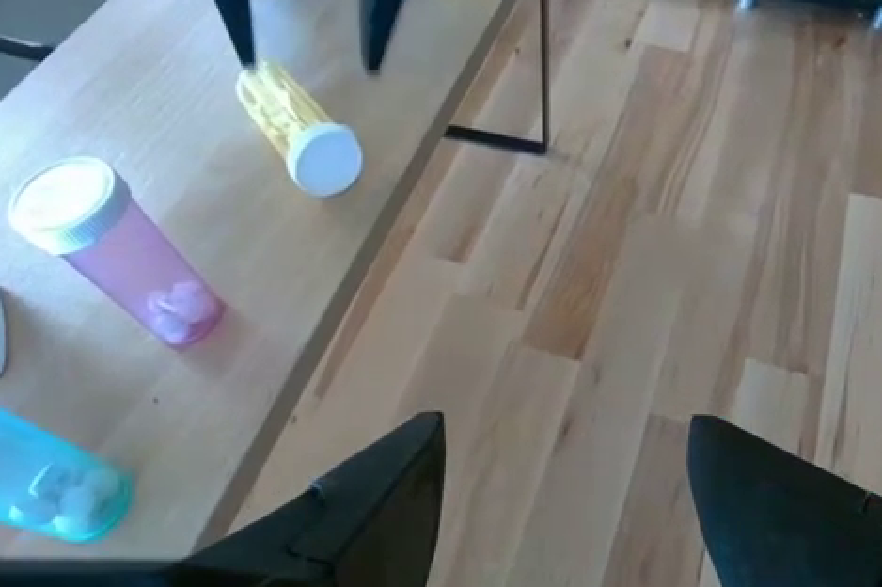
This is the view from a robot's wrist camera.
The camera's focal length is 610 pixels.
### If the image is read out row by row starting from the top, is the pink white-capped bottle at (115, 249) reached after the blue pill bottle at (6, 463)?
no

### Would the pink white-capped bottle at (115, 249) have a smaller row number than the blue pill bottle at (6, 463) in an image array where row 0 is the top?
yes

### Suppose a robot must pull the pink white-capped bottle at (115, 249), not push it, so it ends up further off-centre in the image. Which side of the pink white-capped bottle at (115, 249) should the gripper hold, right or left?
left

